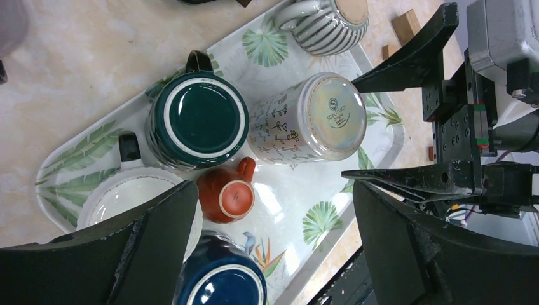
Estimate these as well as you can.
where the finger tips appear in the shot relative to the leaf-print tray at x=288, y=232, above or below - above
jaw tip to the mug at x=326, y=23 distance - 10 inches
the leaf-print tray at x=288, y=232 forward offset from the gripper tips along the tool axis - 3 inches
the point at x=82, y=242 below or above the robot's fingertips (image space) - below
